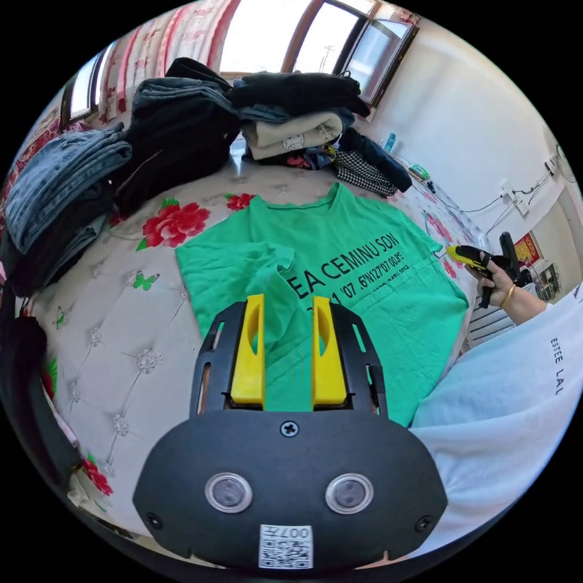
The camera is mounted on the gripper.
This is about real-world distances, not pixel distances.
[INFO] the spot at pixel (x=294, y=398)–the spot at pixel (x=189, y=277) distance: 0.286 m
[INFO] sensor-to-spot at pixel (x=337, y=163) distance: 0.603 m
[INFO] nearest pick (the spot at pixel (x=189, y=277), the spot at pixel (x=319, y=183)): The spot at pixel (x=189, y=277)
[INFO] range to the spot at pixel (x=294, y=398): 0.246 m
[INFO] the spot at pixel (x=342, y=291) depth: 0.352 m
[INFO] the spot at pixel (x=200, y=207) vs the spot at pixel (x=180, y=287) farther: The spot at pixel (x=200, y=207)
